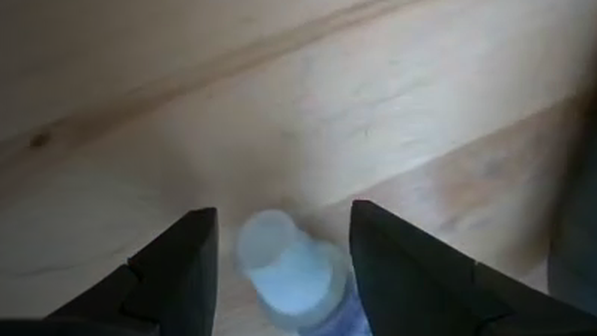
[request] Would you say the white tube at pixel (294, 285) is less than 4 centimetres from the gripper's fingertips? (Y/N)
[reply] Y
